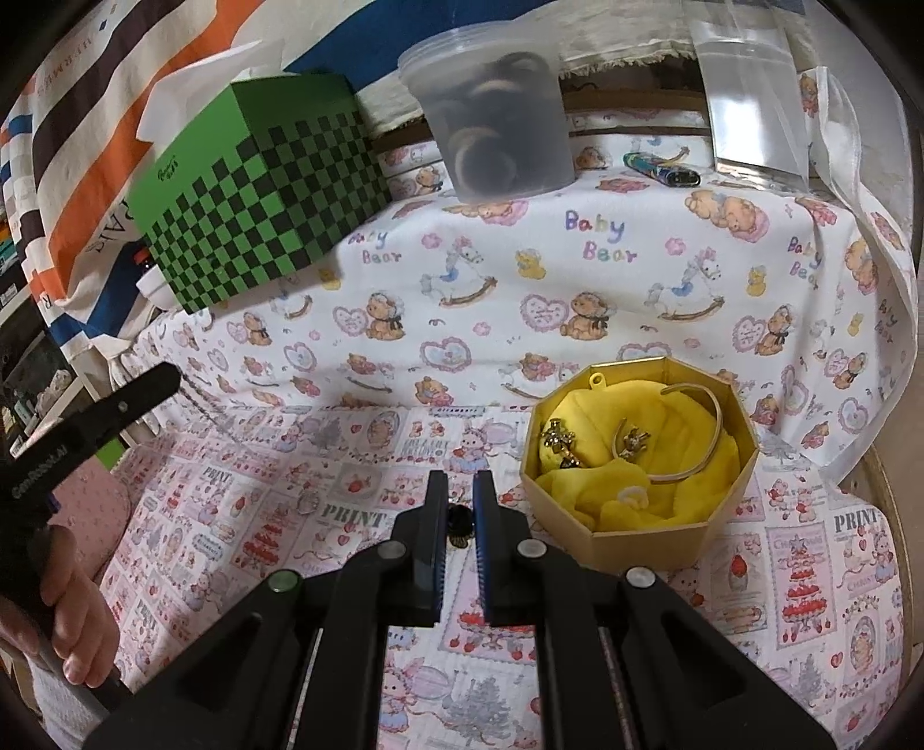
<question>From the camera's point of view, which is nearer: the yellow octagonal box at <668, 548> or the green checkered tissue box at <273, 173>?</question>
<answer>yellow octagonal box</answer>
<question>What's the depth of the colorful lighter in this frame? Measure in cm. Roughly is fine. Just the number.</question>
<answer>14</answer>
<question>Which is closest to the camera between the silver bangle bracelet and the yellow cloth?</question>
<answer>yellow cloth</answer>
